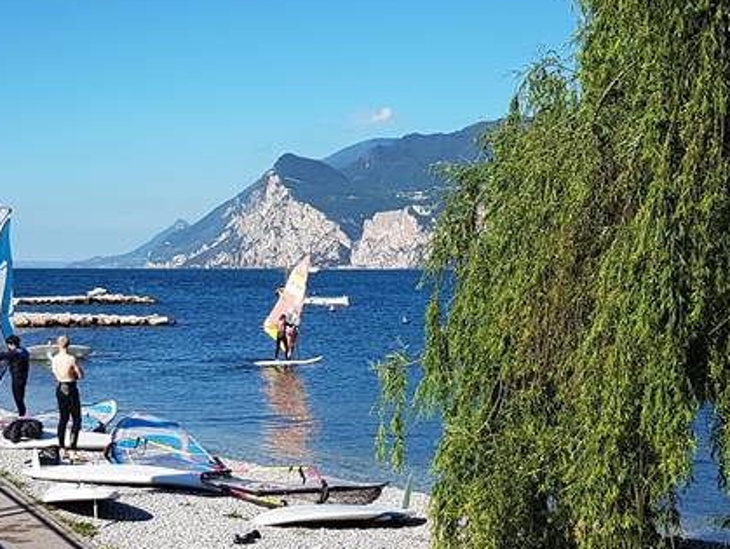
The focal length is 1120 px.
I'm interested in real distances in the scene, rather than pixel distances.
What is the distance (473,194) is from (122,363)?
36.2m

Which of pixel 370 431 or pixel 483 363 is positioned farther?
pixel 370 431

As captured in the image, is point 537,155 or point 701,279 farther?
point 537,155

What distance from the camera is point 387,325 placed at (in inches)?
3010

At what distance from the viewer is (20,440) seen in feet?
55.1

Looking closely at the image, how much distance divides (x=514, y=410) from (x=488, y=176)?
213 centimetres

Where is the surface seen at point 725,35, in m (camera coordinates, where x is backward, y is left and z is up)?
(-8.01, -2.54, 1.68)

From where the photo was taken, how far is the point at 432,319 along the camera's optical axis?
1041 centimetres

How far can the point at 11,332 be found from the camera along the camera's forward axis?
67.7 ft

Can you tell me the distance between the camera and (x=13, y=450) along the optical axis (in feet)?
53.0

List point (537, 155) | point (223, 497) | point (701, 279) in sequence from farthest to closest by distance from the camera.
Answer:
point (223, 497) → point (537, 155) → point (701, 279)

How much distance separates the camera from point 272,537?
1168cm

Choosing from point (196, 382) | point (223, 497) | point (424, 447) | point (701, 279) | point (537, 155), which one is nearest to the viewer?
point (701, 279)

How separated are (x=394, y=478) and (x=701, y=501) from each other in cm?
465

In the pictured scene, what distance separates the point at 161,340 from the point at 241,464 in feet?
139

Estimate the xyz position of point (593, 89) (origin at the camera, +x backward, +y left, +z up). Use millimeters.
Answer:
(-8799, -1774, 1438)

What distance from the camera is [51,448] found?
15696 millimetres

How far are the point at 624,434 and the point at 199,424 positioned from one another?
63.3 feet

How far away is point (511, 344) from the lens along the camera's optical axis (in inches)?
367

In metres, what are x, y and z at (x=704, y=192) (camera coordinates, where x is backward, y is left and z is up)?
(-7.79, -2.32, 0.56)

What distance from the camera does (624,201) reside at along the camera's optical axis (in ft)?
27.5

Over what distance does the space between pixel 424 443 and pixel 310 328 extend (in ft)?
170
